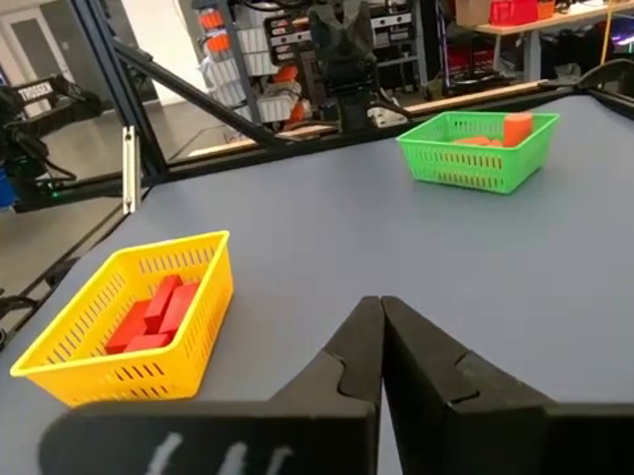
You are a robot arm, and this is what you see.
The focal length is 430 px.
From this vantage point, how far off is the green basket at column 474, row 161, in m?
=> 0.437
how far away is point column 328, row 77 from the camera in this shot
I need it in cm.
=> 66.3
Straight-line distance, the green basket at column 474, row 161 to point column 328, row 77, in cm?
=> 31.9
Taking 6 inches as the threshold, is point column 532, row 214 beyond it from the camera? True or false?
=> True
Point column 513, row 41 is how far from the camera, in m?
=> 2.793
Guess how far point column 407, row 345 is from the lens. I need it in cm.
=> 7.6
